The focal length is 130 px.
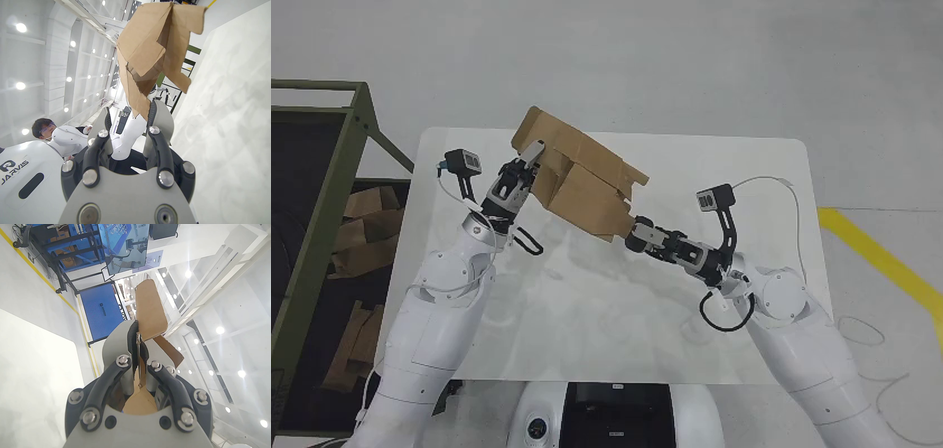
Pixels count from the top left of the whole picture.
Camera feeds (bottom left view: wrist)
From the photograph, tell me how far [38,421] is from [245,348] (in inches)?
208.80

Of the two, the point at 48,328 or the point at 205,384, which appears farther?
the point at 205,384

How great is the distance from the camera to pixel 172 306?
19.074ft

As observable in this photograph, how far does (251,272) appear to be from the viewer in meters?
3.448

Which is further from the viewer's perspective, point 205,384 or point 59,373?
point 205,384

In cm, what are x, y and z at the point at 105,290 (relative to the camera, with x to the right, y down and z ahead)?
(-81.4, -122.3, 344.8)

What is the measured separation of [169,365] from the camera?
0.091 metres

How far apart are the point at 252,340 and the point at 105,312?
449.6cm

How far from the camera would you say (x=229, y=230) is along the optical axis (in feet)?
10.440

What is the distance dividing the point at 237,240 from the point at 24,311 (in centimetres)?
506.0

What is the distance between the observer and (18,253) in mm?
1391

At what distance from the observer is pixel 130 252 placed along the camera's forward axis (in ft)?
7.206

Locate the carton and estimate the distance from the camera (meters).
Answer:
(149, 309), 0.123 meters

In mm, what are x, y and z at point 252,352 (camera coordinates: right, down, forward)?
(3689, 536, 3788)

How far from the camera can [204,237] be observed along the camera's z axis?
3.132 metres

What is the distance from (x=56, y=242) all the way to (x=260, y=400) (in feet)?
21.017

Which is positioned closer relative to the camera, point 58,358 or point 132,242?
point 58,358

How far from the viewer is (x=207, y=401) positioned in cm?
6.9
